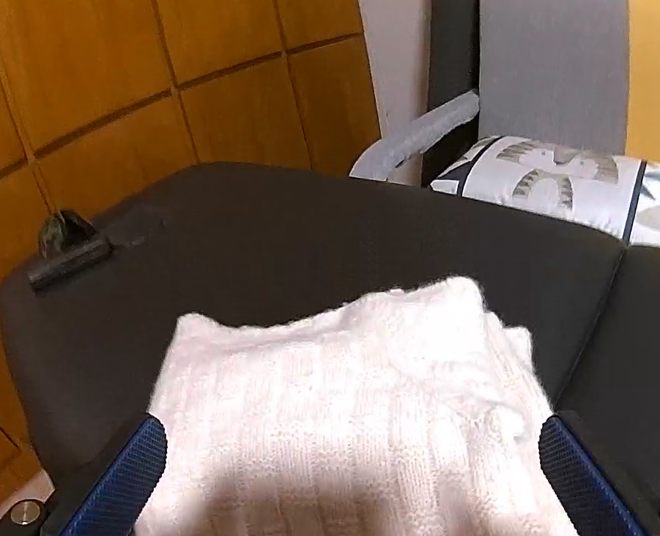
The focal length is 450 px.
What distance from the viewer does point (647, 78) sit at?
2.498 ft

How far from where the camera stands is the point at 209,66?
1.082m

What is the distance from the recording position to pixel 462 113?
1.019 meters

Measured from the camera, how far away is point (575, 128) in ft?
3.021

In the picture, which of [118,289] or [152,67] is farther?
[152,67]

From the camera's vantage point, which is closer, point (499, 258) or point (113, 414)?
point (113, 414)

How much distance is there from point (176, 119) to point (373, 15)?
824 mm

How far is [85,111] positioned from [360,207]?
69.1 centimetres

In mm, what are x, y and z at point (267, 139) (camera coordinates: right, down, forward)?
(-186, -382, 1302)

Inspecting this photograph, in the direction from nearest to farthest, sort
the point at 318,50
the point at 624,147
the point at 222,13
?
the point at 624,147, the point at 222,13, the point at 318,50

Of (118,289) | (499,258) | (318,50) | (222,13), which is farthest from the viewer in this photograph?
(318,50)

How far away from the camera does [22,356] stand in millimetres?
497

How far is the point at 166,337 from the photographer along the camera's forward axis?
469 millimetres

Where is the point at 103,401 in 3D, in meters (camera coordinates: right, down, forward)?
(-0.229, 0.131, 0.399)

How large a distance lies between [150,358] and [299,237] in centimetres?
25.1

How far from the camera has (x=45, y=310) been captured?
1.901 feet

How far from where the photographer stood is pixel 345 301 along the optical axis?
1.526 ft

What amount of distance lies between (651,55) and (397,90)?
3.080 ft

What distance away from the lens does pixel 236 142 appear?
121.8 centimetres

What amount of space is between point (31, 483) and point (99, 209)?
74.5 centimetres

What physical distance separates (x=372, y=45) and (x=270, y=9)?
0.460 m

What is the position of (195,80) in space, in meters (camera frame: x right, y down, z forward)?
(-0.348, -0.484, 1.064)

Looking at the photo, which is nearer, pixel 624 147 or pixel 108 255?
pixel 108 255
